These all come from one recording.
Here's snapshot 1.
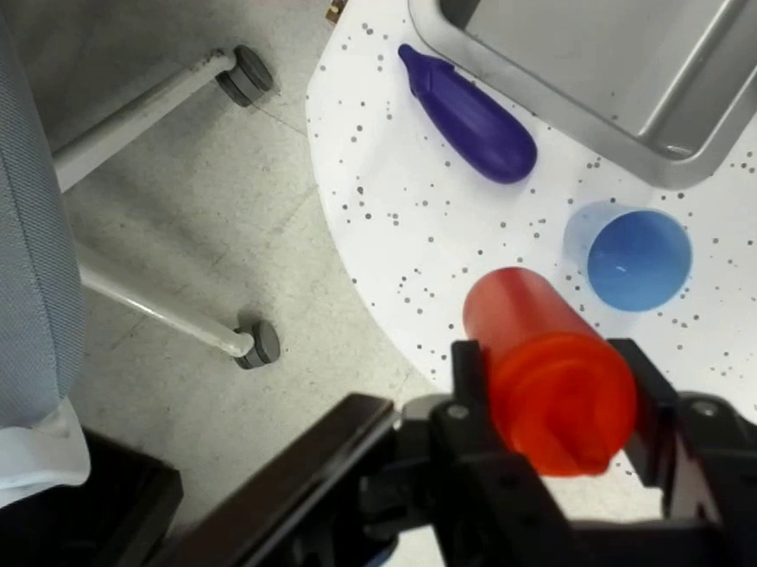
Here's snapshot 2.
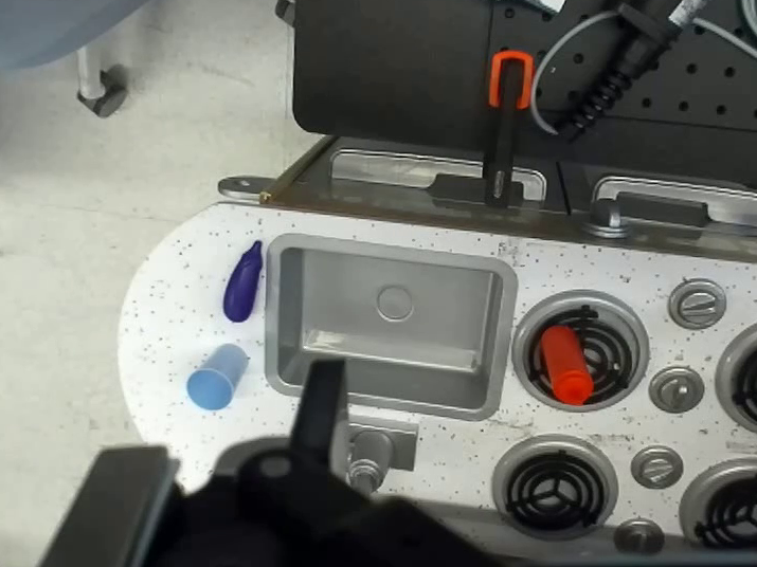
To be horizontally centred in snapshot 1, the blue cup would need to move left.
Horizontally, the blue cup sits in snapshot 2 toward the left.
